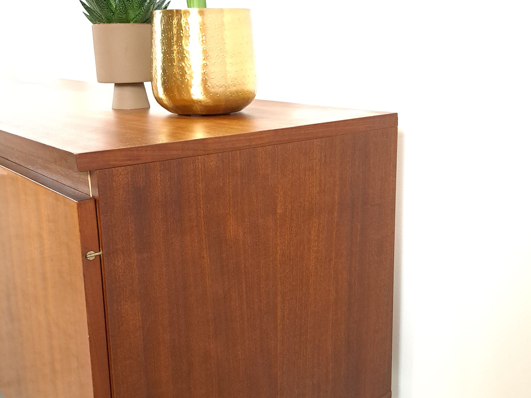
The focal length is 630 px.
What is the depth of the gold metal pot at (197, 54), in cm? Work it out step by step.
Opposite edges: (205, 7), (205, 114)
Physical span ≈ 15.6 cm
Span in the image = 114 − 7 = 107 px
Distance from the camera = focal length × physical span ÷ span in the image = 630 × 15.6 ÷ 107 = 91.9 cm
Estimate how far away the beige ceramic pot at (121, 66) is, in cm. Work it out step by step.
Opposite edges: (121, 23), (121, 109)
Physical span ≈ 13.8 cm
Span in the image = 109 − 23 = 86 px
Distance from the camera = focal length × physical span ÷ span in the image = 630 × 13.8 ÷ 86 = 101.1 cm
